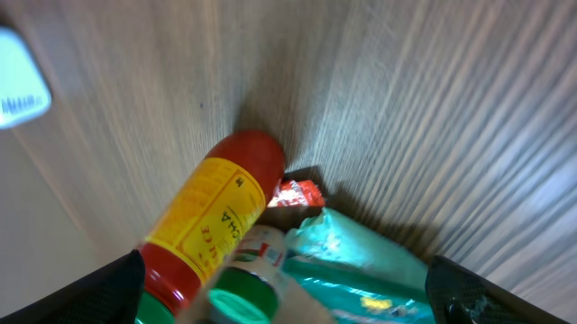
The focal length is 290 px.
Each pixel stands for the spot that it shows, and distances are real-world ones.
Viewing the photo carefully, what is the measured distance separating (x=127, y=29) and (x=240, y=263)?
0.224 meters

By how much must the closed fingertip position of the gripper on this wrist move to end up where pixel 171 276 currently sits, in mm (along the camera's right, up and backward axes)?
(-60, -26, -59)

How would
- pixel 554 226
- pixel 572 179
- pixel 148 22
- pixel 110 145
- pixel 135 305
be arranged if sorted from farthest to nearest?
pixel 110 145
pixel 148 22
pixel 554 226
pixel 572 179
pixel 135 305

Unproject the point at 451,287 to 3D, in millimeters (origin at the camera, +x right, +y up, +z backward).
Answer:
(46, -35, -81)

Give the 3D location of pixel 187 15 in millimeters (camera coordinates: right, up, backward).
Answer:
(-69, 102, -204)

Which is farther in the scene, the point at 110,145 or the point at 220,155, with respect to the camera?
the point at 110,145

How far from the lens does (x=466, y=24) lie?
0.472 feet

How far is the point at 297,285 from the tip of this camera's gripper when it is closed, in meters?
0.308

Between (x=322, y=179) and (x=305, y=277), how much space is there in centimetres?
9.6

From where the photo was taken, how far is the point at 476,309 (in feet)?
0.232

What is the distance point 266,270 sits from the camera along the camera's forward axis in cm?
27.5

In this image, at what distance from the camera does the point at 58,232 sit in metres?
0.568

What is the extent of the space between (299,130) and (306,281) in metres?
0.142

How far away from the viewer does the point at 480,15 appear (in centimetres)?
14.0

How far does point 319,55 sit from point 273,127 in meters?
0.071

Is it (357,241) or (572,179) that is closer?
(572,179)

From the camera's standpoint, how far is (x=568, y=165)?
163 mm

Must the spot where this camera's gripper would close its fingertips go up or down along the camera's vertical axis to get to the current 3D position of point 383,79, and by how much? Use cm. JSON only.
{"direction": "up", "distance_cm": 8.4}

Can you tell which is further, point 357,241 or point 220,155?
point 357,241

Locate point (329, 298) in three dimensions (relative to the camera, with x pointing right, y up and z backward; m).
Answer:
(0.040, -0.127, -0.268)

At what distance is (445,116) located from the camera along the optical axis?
17.4 centimetres

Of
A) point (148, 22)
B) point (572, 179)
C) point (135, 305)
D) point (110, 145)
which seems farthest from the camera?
point (110, 145)

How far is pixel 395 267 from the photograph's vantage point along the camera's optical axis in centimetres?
23.8

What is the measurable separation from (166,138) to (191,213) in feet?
0.498

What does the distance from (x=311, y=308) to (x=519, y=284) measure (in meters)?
0.249

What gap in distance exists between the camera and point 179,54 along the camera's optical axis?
0.228 meters

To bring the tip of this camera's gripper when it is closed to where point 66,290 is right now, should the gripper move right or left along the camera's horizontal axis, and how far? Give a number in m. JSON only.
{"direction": "left", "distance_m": 0.051}
